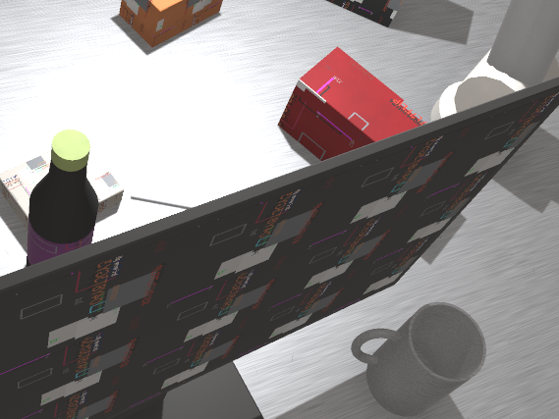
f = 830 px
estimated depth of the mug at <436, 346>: 89.8 centimetres
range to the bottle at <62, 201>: 71.2 centimetres
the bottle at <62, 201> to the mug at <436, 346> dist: 43.0 centimetres
